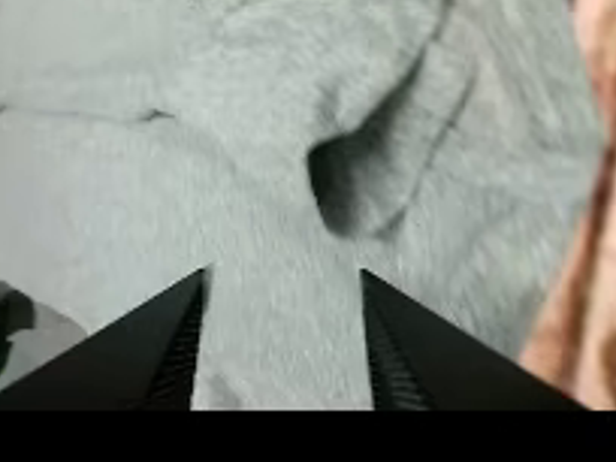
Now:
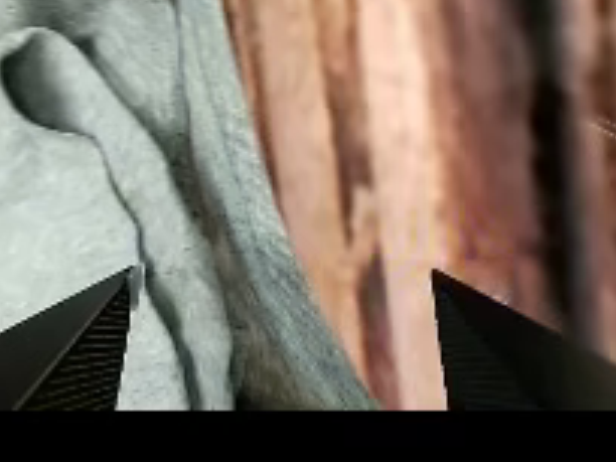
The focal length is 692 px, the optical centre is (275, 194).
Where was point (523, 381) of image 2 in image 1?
on the gripper
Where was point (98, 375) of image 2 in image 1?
on the gripper
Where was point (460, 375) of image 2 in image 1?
on the gripper
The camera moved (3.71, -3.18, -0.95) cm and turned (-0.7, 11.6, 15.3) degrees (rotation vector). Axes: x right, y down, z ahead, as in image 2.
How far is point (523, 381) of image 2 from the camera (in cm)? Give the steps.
Same point in image 1: it moves with the camera, so can't triangulate
Estimated depth ≈ 11.8 cm
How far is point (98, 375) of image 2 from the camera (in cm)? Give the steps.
Same point in image 1: it moves with the camera, so can't triangulate
Estimated depth ≈ 14.2 cm
